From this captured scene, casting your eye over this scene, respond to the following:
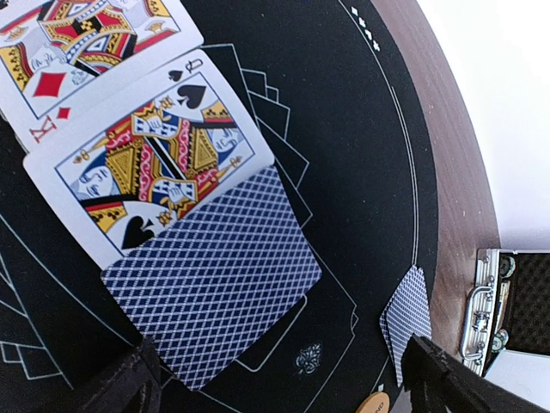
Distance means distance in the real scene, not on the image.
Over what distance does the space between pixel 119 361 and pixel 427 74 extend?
34.6cm

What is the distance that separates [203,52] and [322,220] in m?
0.10

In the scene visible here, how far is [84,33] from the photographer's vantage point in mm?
79

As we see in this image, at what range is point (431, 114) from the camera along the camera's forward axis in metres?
0.26

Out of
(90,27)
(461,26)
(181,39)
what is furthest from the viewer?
(461,26)

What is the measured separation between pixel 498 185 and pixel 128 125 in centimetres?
55.9

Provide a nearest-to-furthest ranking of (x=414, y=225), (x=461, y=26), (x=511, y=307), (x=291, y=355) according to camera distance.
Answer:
(x=291, y=355) < (x=414, y=225) < (x=461, y=26) < (x=511, y=307)

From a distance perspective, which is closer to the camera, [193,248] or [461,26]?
[193,248]

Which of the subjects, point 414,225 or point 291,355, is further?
point 414,225

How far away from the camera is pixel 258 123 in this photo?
0.419 ft

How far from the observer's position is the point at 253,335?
0.394 ft

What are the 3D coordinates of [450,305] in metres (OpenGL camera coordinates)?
(0.192, -0.113, -0.276)

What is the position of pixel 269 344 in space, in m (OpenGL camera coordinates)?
(-0.005, -0.065, -0.125)

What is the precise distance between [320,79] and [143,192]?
11.5 cm

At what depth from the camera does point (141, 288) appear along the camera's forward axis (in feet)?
0.30

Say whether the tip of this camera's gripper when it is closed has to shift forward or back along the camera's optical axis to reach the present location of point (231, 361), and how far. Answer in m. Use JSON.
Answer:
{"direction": "forward", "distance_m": 0.020}

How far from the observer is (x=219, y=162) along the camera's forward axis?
0.11 meters

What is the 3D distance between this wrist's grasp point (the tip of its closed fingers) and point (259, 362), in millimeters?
36

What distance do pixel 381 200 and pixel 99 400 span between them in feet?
0.59

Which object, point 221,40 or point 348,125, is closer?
point 221,40

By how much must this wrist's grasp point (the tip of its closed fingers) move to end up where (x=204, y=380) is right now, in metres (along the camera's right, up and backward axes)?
(-0.033, -0.019, -0.012)

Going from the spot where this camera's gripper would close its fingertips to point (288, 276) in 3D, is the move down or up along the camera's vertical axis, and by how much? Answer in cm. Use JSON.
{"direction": "up", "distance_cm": 2.1}

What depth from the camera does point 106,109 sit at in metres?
0.09

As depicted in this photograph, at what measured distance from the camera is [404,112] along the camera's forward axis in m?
0.22

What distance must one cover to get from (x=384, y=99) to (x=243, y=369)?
19.6 centimetres

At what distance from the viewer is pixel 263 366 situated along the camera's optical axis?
0.12 meters

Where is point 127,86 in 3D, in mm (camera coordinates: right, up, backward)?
(-56, 43, -91)
